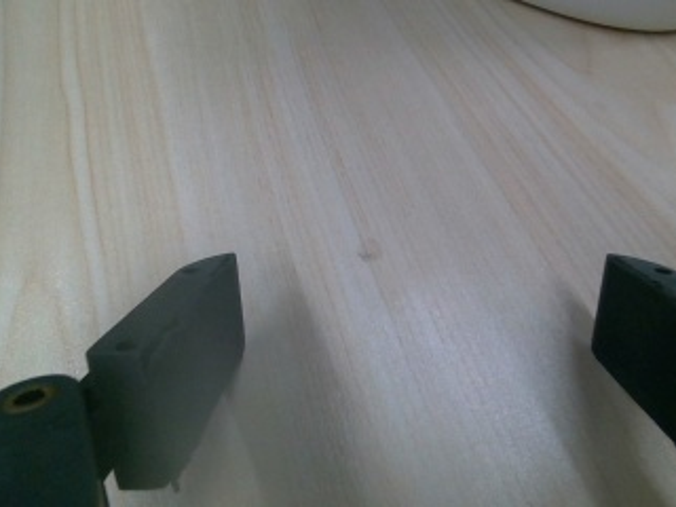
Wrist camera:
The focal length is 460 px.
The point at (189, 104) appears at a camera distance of 14 centimetres.
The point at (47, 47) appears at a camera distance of 16 centimetres.
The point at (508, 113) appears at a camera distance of 13 centimetres.
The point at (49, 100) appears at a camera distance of 15 centimetres.
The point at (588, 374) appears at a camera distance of 9 centimetres.
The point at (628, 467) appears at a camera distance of 9 centimetres.
